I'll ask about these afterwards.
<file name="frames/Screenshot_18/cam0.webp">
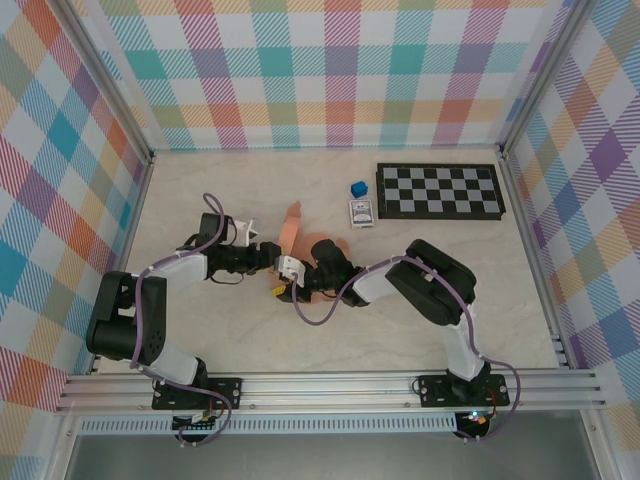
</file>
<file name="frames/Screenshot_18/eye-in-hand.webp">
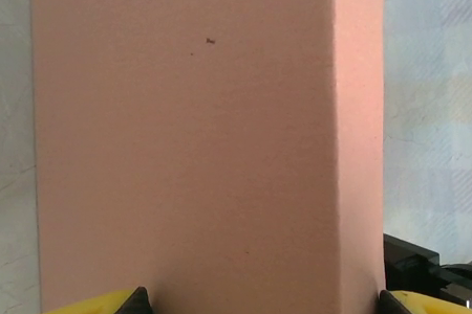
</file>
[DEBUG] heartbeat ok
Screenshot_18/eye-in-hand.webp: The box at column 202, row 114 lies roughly 0.05 m from the fingertips.
